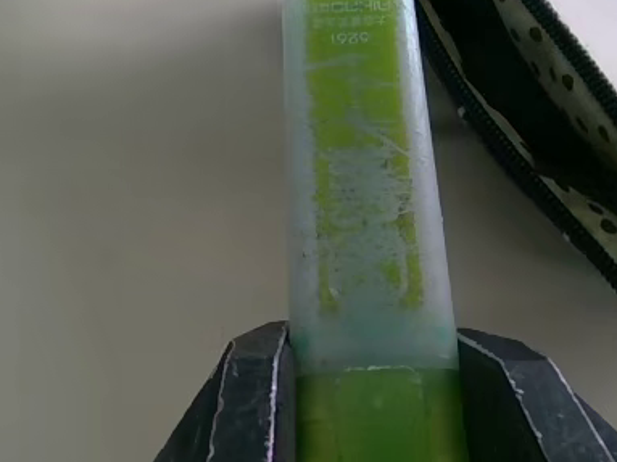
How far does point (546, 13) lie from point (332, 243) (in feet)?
0.387

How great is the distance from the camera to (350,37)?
0.369 feet

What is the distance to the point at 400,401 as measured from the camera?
0.270 feet

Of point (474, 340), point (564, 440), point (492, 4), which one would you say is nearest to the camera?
point (564, 440)

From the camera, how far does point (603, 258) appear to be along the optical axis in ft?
0.570

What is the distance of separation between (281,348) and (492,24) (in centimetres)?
14.7

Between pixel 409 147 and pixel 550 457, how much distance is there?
5.6 cm

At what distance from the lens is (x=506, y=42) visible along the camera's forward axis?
0.193m

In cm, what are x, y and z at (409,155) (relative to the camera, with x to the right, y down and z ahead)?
(1.6, -1.2, 10.1)

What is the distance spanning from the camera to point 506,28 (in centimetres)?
18.9

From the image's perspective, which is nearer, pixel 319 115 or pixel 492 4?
pixel 319 115

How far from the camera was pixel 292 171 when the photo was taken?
0.336ft

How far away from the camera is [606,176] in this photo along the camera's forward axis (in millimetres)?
178

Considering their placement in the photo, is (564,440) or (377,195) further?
(377,195)

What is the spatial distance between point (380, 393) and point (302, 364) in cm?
1.1

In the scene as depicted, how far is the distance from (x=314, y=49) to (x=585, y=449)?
7.8 centimetres

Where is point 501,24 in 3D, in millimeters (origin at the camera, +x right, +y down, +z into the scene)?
(57, -61, 190)

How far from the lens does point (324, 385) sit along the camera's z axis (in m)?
0.084

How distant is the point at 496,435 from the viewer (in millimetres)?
73

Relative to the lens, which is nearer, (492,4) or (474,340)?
(474,340)

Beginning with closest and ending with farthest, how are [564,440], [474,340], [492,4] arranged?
[564,440] → [474,340] → [492,4]

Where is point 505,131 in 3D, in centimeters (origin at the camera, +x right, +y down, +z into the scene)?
(6.2, -3.1, 20.1)

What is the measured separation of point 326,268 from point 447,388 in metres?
0.024
